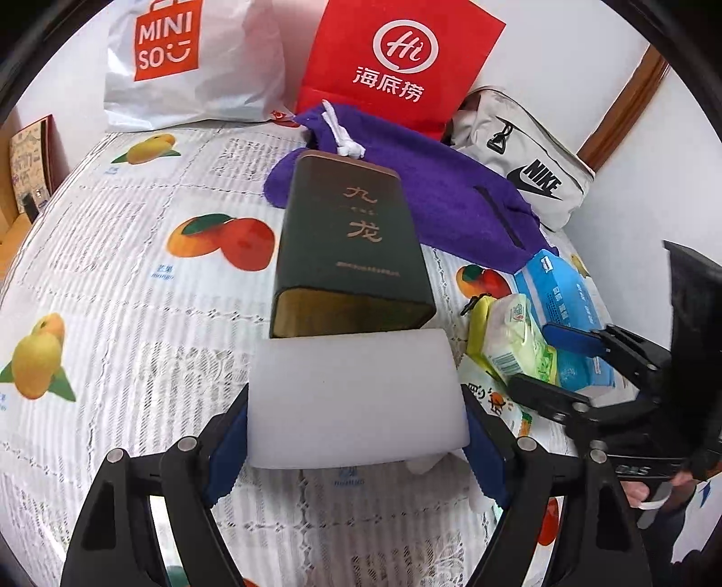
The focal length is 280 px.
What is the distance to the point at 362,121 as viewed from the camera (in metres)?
0.313

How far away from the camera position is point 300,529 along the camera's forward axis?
110mm

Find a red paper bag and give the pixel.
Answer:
[402,59]

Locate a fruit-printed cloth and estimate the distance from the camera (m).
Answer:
(136, 280), 0.143 m

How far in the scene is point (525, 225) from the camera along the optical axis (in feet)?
1.128

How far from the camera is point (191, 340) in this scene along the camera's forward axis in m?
0.142

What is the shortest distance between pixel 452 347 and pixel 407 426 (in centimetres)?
12.6

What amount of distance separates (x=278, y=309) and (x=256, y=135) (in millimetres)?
261

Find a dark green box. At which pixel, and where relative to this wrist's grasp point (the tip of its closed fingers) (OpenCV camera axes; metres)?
(348, 253), offset (-0.004, -0.063, -0.002)

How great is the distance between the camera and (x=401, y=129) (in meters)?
0.329

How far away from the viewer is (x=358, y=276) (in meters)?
0.124

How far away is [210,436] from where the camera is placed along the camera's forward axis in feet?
0.244

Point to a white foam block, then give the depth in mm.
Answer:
(357,402), 97 mm

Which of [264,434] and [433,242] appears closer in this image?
[264,434]

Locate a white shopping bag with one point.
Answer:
(194, 59)

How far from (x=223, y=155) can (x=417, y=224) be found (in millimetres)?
210

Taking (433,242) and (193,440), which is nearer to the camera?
(193,440)

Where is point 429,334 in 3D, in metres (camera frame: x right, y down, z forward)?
(0.030, 0.009, 0.112)

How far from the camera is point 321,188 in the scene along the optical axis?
0.485 feet

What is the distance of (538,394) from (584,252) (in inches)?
28.00

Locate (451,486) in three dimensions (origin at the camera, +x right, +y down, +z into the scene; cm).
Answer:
(6.2, 11.1, 14.7)

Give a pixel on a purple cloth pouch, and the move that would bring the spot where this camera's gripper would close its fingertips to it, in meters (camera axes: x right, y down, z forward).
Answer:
(451, 194), offset (0.127, -0.193, 0.199)

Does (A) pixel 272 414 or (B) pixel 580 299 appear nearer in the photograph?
(A) pixel 272 414
